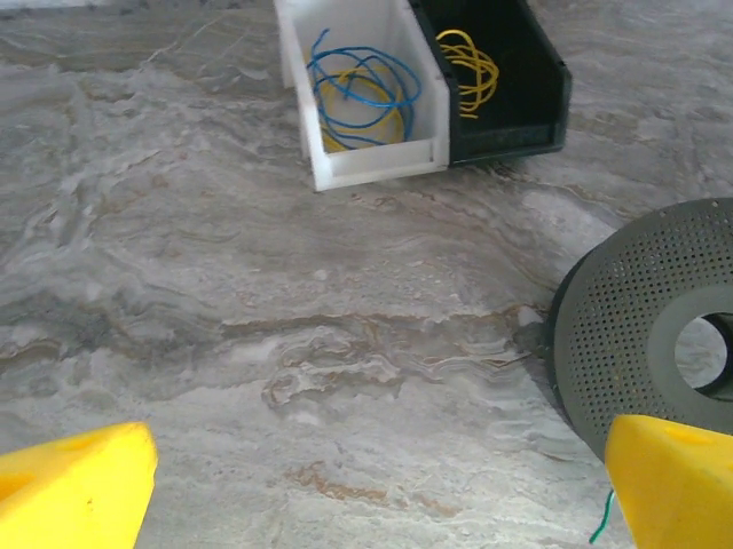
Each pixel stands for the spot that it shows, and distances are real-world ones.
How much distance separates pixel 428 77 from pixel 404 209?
115mm

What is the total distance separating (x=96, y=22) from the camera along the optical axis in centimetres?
46.5

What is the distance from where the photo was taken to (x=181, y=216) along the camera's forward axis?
1.259 ft

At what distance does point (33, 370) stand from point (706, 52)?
0.79 meters

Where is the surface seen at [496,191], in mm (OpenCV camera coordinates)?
(120, -81, 434)

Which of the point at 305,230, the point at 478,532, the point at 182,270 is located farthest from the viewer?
the point at 305,230

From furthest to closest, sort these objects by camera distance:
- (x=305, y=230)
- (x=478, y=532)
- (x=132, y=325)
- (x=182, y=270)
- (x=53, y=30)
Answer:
(x=53, y=30), (x=305, y=230), (x=182, y=270), (x=132, y=325), (x=478, y=532)

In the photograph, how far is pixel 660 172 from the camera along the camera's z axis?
47.0 centimetres

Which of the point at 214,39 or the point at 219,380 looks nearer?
the point at 219,380

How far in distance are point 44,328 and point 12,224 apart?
0.10m

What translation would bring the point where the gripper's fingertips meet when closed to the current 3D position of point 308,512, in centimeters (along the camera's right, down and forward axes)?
(-4.5, 12.7, 21.1)

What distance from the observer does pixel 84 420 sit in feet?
1.02

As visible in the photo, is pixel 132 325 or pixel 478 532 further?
pixel 132 325

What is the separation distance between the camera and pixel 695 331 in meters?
0.40

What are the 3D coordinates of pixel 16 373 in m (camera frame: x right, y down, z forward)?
(-0.254, 0.070, 0.318)

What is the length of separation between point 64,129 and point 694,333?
0.60 meters

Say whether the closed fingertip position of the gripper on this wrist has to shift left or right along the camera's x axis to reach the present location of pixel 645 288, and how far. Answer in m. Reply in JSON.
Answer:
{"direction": "right", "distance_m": 0.169}

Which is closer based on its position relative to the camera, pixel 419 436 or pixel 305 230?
pixel 419 436

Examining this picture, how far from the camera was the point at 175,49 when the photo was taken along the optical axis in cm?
46.2

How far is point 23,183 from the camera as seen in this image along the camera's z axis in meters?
0.38

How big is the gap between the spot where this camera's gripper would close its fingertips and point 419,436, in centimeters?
25.7

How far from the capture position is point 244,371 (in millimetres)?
337

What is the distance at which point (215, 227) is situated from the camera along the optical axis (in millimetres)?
384

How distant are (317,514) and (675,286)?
0.899 feet

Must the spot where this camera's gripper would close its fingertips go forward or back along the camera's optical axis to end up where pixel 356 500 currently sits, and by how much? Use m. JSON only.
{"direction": "forward", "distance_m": 0.218}

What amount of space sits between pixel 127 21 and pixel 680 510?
1.941ft

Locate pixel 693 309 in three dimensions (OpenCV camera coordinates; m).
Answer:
(0.196, 0.021, 0.272)
